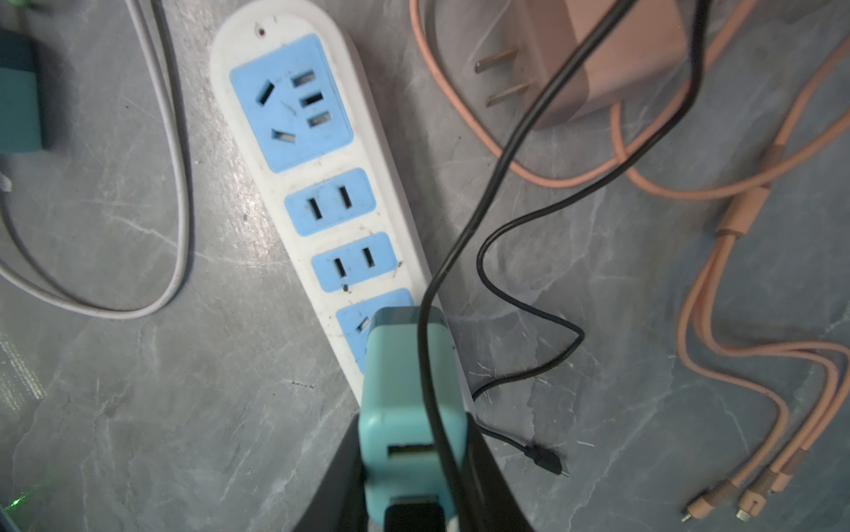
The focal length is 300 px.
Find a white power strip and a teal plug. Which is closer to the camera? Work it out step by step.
White power strip: at (290, 87), depth ≈ 10.3 cm
Teal plug: at (405, 477), depth ≈ 7.0 cm
Comparison: 7.0 < 10.3
Closer: teal plug
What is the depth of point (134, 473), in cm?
20.0
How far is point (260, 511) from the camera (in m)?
0.210
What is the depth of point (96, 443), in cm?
19.3
